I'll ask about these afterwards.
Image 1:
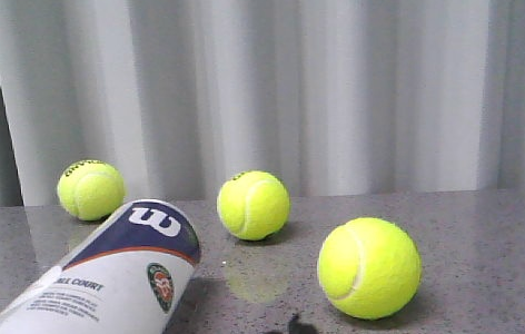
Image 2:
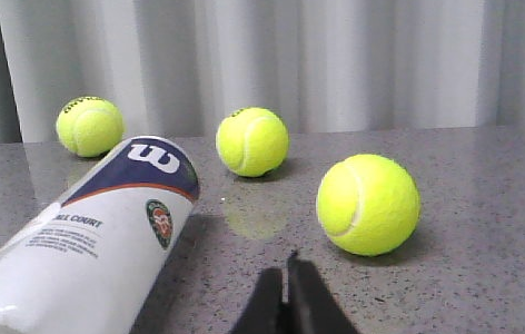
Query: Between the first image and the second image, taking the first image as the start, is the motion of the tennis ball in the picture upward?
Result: yes
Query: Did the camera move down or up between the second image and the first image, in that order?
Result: up
